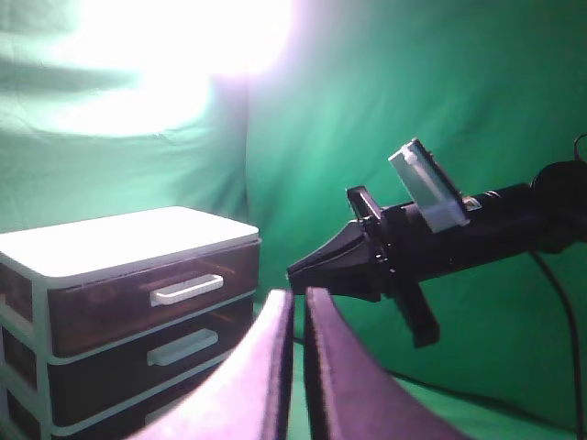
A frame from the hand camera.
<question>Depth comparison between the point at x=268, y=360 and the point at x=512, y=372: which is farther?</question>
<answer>point at x=512, y=372</answer>
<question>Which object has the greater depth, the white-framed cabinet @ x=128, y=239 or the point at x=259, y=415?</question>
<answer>white-framed cabinet @ x=128, y=239</answer>
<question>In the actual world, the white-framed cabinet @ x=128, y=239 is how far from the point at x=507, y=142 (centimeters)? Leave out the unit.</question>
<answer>57.4</answer>
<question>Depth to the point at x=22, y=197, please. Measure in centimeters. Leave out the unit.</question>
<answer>68.3</answer>
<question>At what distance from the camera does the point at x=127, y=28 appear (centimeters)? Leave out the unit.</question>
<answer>76.3</answer>
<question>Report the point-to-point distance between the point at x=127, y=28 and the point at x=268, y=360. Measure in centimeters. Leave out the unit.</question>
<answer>80.2</answer>
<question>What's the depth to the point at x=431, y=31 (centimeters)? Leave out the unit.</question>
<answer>70.6</answer>
